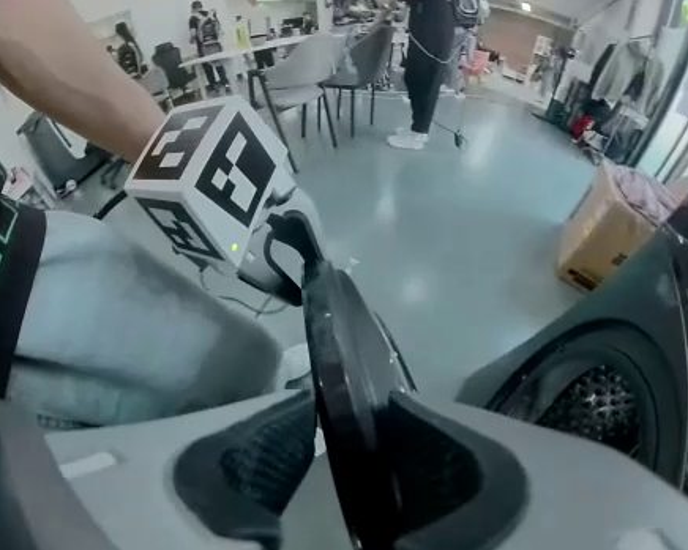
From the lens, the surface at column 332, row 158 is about 1.561 m away.
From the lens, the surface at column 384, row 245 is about 1.082 m away.
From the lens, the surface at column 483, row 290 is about 0.926 m away.
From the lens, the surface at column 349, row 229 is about 1.147 m away.
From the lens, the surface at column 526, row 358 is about 0.411 m away.
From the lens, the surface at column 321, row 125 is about 1.923 m away.
